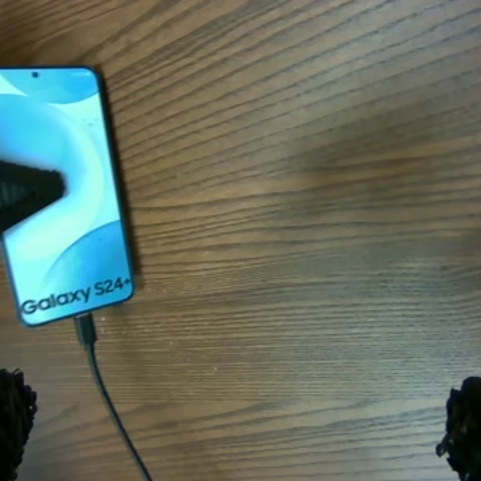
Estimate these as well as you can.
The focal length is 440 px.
Quick one: fingertip distance to the phone @ (35, 111)? No need to be exact.
=> approx. 25 centimeters
